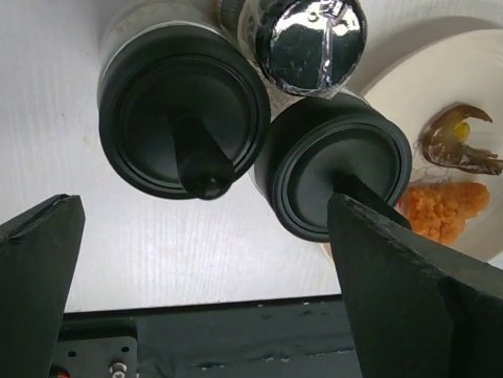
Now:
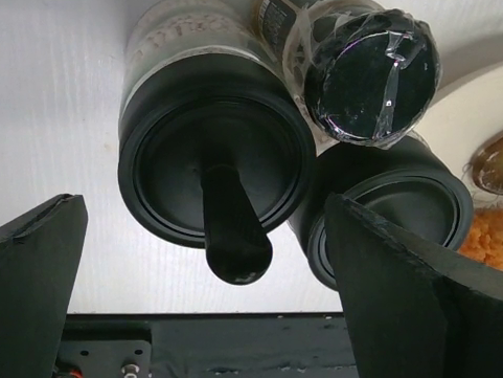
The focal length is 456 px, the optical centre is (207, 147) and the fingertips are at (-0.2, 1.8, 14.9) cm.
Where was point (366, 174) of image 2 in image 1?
[316, 123]
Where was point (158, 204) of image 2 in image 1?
[137, 160]
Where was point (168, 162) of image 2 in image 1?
[142, 119]
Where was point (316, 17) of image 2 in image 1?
out of view
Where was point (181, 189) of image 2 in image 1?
[156, 143]
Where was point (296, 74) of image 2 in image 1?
[249, 42]
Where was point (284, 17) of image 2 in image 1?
[238, 0]
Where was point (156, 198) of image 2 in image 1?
[135, 155]
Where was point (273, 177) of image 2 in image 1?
[235, 127]
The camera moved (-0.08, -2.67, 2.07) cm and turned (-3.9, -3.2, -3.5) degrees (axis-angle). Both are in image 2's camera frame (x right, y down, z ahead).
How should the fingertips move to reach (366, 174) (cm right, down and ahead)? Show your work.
In image 1: (316, 123)
Lens distortion: small
Corrected for the turn = (316, 123) rotated by (3.9, 3.2, 3.5) degrees = (346, 99)
Parallax in y = 99 - 174 = -75 px
Pixels from centre = 99 - 147 = -48 px
Depth = (focal length · move down - pixels from centre · move ahead) / parallax = (456 · (-2.67) - (-48) · 2.07) / (-75) = (-1217.52 - (-99.36)) / (-75) = -1118.16 / (-75) = 14.9 cm
Right of the camera = (x - centre x) · depth / focal length = (366 - 207) · 14.9 / 456 = 5.2 cm
Down from the camera = (y - centre y) · depth / focal length = (174 - 147) · 14.9 / 456 = 0.9 cm
Offset = (right, down, depth) - fingertips = (5.2, 0.9, 14.9) - (-0.2, 1.8, 14.9) = (5.4, -0.9, 0.0) cm
Between the fingers? no
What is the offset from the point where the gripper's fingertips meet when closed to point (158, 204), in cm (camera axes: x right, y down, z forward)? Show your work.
In image 1: (137, 160)
Lens distortion: small
Corrected for the turn = (137, 160) rotated by (3.9, 3.2, 3.5) degrees = (163, 125)
Parallax in y = 125 - 204 = -79 px
Pixels from centre = 125 - 147 = -22 px
Depth = (focal length · move down - pixels from centre · move ahead) / parallax = (456 · (-2.67) - (-22) · 2.07) / (-79) = (-1217.52 - (-45.54)) / (-79) = -1171.98 / (-79) = 14.8 cm
Right of the camera = (x - centre x) · depth / focal length = (158 - 207) · 14.8 / 456 = -1.6 cm
Down from the camera = (y - centre y) · depth / focal length = (204 - 147) · 14.8 / 456 = 1.9 cm
Offset = (right, down, depth) - fingertips = (-1.6, 1.9, 14.8) - (-0.2, 1.8, 14.9) = (-1.4, 0.1, -0.1) cm
Between the fingers? yes
